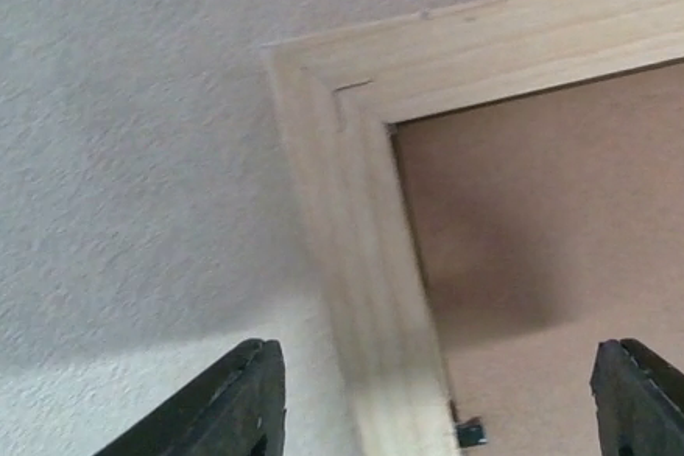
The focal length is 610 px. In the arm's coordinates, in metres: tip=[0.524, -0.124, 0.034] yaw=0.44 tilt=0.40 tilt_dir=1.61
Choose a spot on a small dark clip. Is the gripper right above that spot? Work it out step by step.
Small dark clip: at (469, 428)
Going straight down, the gripper lands at: (437, 367)
Offset right in the picture: about 0.007 m
Offset up in the picture: about -0.018 m
Picture right, in the arm's axes = (cos(yaw), sin(yaw)) = (cos(0.44), sin(0.44)) = (0.905, 0.426)
Picture up, in the arm's axes = (-sin(yaw), cos(yaw)) = (-0.426, 0.905)
Move = offset right * picture right + offset up * picture up = 0.007 * (0.905, 0.426) + (-0.018) * (-0.426, 0.905) = (0.014, -0.013) m
Target = tip + move = (0.524, -0.124) + (0.014, -0.013) = (0.538, -0.137) m
Distance to move = sqrt(0.014^2 + (-0.013)^2) = 0.019 m
Lined up (within 0.02 m)? 0.019 < 0.02, so yes
